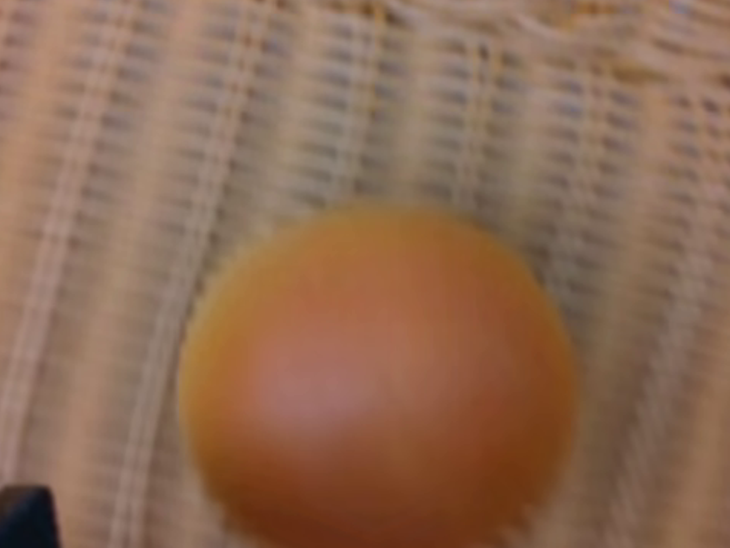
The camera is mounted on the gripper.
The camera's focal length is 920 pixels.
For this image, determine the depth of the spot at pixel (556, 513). about 19.1 cm
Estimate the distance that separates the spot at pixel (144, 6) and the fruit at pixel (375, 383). about 10.4 cm
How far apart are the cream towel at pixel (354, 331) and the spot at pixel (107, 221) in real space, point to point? There isn't a cream towel in this view.
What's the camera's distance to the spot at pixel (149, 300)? about 19.3 cm
